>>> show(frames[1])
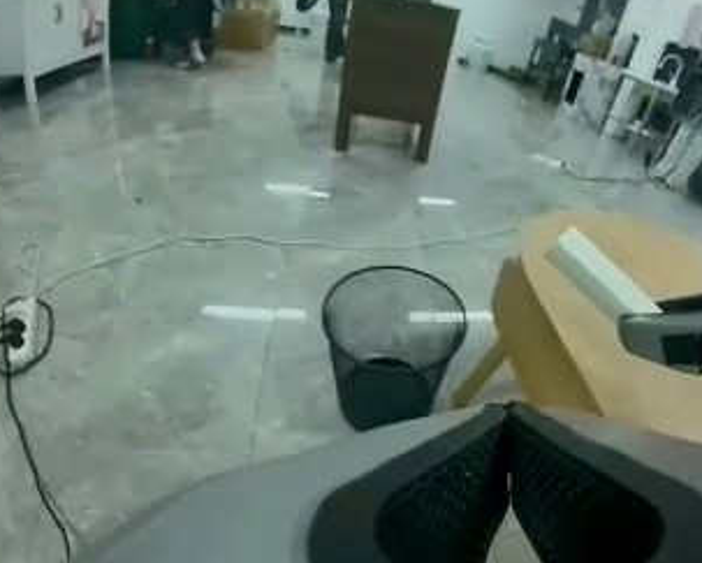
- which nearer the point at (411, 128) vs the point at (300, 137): point at (300, 137)
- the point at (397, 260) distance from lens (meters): 1.08
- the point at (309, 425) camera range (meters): 0.70
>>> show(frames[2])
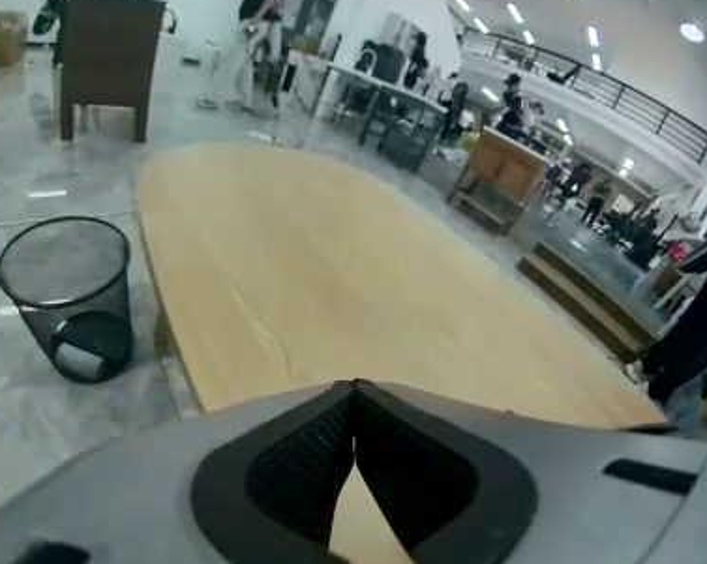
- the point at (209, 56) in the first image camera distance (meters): 3.16
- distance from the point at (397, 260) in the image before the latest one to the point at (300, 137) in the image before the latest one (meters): 1.02
